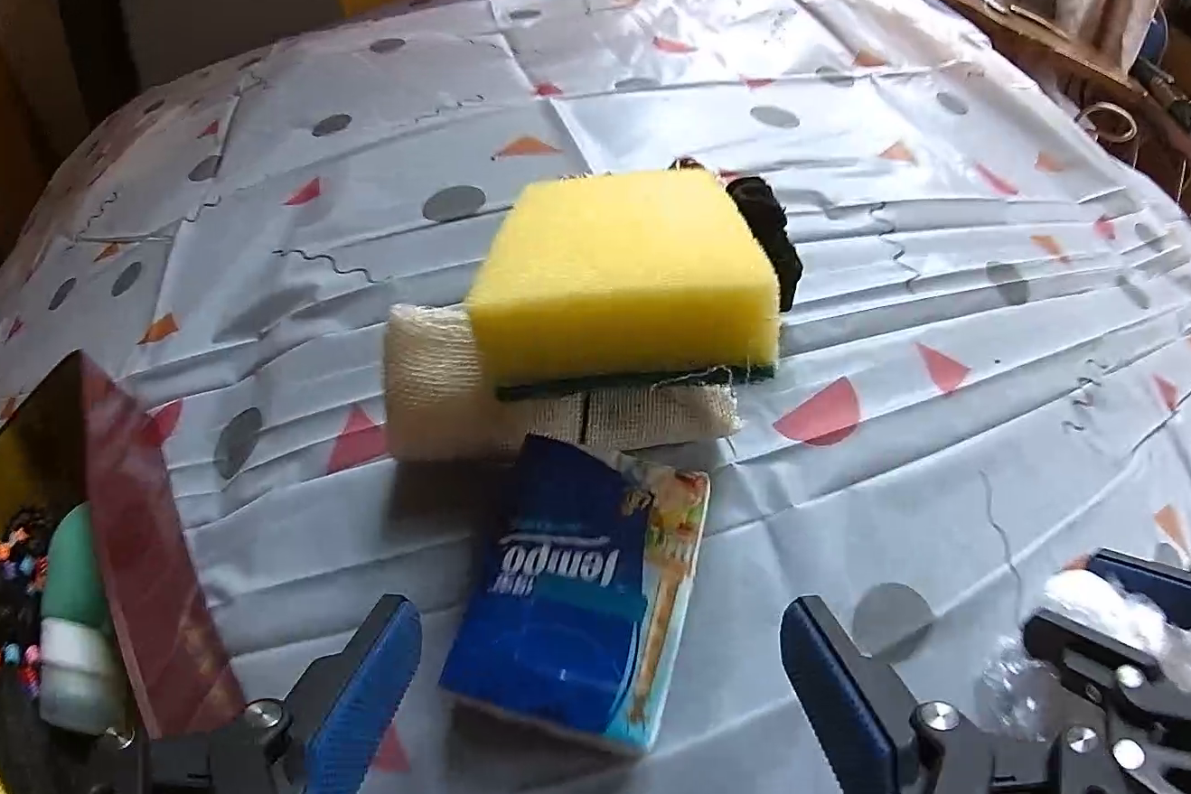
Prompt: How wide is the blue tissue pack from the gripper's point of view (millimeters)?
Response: 50 mm

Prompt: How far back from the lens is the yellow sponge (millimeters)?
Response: 117 mm

